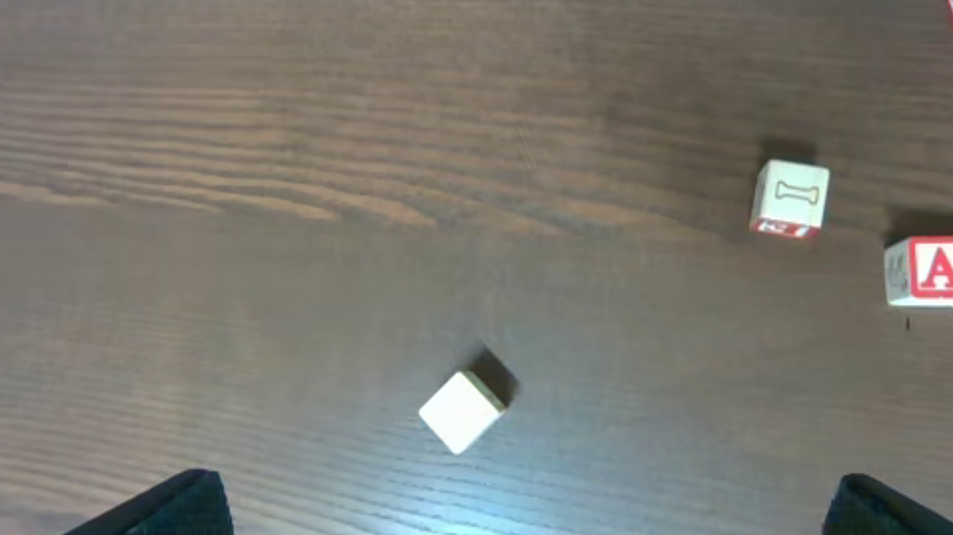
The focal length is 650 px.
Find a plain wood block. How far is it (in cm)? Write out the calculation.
Pixel: (464, 408)
Edges: (437, 434), (487, 385)
Apparent size = sqrt((487 - 437)**2 + (434 - 385)**2) = 70 px
True size ~ 3.5 cm
Depth = focal length * true size / apparent size = 650 * 3.5 / 70 = 32.5 cm
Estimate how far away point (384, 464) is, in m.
0.360
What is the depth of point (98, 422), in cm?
38.9
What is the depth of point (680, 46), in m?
0.369
